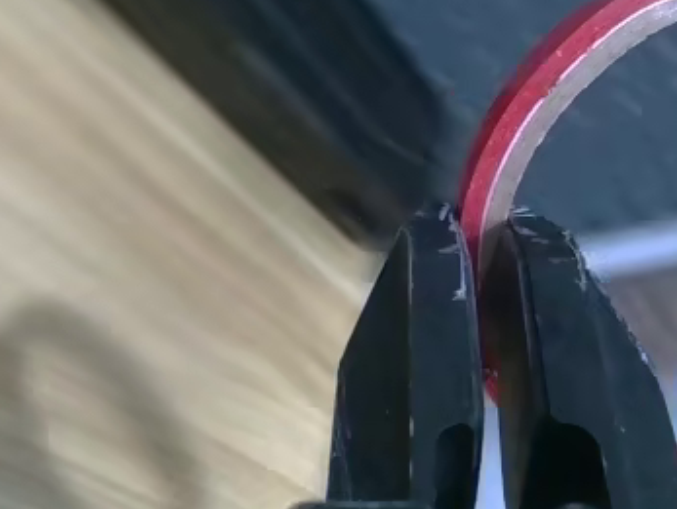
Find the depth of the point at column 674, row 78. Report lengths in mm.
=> 318 millimeters
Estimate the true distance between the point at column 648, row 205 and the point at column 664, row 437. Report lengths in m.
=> 0.335 meters
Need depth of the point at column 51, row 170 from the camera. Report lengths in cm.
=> 21.6 centimeters
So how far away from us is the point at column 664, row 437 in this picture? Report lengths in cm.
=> 8.0 centimeters
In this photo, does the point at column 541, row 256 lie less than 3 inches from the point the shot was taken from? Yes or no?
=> No
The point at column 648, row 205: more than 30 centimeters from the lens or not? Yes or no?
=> Yes
